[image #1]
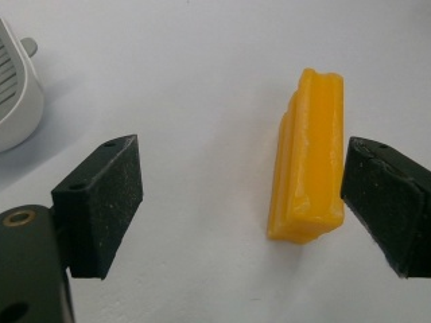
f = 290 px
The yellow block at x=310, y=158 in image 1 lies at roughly 16.9 cm from the camera.
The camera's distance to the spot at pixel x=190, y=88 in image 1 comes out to 27.7 cm.
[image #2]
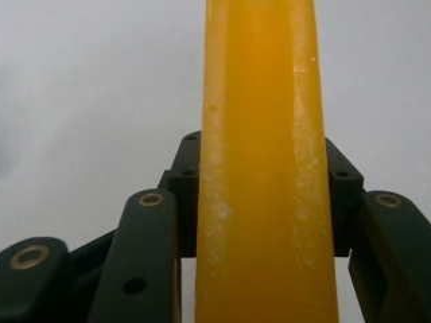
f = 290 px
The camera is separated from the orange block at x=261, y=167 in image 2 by 7.4 cm.
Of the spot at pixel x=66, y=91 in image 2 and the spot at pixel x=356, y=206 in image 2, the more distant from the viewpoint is the spot at pixel x=66, y=91 in image 2.
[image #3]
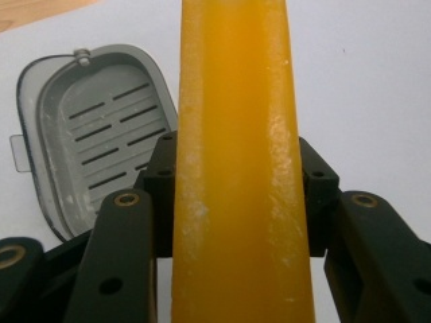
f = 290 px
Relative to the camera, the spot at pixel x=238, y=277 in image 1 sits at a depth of 20.4 cm.
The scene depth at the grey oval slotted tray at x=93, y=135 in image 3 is 18.2 cm.
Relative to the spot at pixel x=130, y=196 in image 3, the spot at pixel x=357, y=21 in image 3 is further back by 20.0 cm.
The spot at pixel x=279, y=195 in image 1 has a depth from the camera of 19.6 cm.
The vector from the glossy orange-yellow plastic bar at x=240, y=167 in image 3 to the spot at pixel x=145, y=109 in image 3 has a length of 12.3 cm.
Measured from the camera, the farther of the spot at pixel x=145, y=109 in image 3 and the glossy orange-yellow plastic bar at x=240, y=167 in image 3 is the spot at pixel x=145, y=109 in image 3.
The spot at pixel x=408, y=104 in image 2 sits 20.3 cm from the camera.
